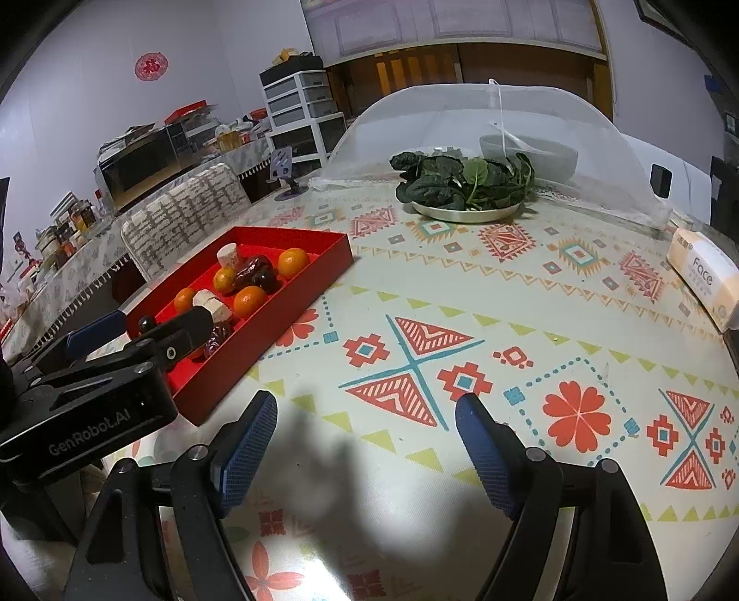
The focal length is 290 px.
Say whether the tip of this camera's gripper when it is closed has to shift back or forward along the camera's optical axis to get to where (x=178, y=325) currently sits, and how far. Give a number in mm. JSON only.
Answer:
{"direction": "back", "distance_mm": 24}

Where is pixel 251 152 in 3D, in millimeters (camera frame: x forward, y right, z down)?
(1330, -653, -953)

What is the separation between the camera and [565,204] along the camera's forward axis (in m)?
0.328

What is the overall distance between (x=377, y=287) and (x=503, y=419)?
0.166m

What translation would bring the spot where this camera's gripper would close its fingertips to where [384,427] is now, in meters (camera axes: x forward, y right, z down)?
(0.037, 0.011, 0.030)

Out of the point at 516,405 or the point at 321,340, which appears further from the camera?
the point at 321,340

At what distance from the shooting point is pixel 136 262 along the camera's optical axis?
53.8 cm

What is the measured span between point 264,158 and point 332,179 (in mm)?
1224

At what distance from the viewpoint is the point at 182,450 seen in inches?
6.80

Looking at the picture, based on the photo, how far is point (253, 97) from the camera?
141.8 cm

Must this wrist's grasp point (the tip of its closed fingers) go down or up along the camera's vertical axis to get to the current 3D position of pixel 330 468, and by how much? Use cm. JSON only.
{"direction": "down", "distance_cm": 5.2}

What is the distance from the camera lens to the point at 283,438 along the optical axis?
6.78 inches

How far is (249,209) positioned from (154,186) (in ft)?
2.979

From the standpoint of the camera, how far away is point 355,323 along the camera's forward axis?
23.9 cm

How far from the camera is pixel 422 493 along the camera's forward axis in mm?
132

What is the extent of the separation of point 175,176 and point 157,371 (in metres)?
1.495

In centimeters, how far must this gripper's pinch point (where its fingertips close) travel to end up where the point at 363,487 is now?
6.0

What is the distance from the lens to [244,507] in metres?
0.138

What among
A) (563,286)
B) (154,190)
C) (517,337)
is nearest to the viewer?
(517,337)

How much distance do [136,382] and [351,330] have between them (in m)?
0.179

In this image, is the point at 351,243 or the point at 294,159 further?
the point at 294,159

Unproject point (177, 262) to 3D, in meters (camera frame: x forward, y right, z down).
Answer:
(0.461, -0.368, -0.112)

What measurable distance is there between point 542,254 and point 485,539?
10.86 inches

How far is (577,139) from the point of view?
30.0 cm

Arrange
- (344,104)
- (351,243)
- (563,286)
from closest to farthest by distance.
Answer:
(563,286), (351,243), (344,104)

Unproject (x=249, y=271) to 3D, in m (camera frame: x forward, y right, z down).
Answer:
(0.292, -0.127, -0.053)

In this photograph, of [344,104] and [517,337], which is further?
[344,104]
